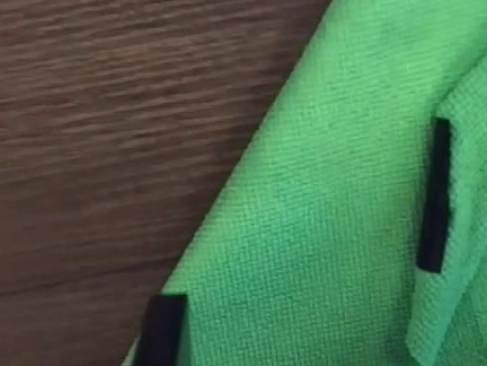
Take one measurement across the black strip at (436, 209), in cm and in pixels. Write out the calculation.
True span ≈ 5.1 cm
Endpoints: (429, 271), (448, 122)
Span in pixels = sqrt((448 - 429)^2 + (271 - 122)^2) = 150 px
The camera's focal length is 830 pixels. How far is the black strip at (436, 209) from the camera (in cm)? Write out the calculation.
Distance from the camera = focal length * true span / span in pixels = 830 * 5.1 / 150 = 28.2 cm
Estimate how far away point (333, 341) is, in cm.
29.8
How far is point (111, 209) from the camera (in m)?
0.284
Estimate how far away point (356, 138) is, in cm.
27.4
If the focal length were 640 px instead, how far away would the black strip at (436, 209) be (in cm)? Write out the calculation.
Distance from the camera = focal length * true span / span in pixels = 640 * 5.1 / 150 = 21.8 cm
